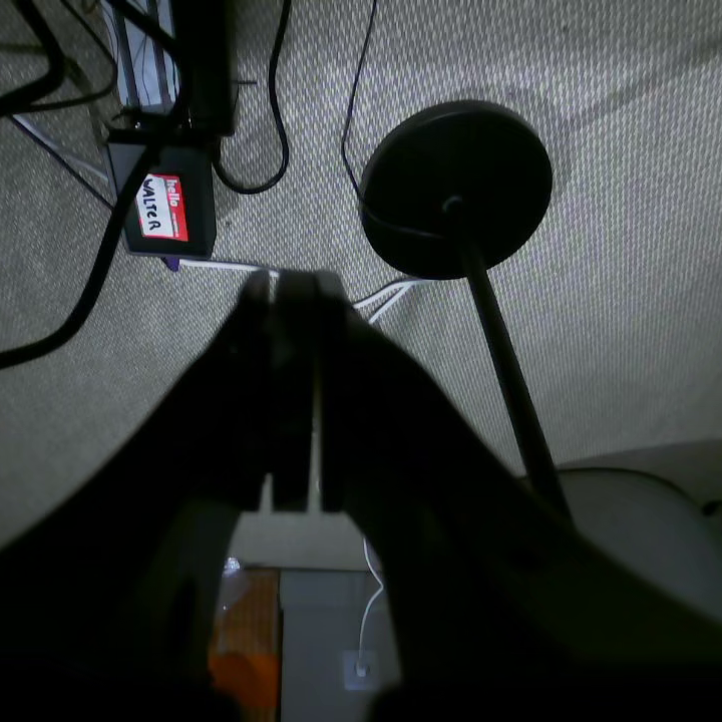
[request] Determine whether the red name label near x=166, y=207 is wider than 0.09 m. Write 1 for yes and 0 for no.
[reply] 0
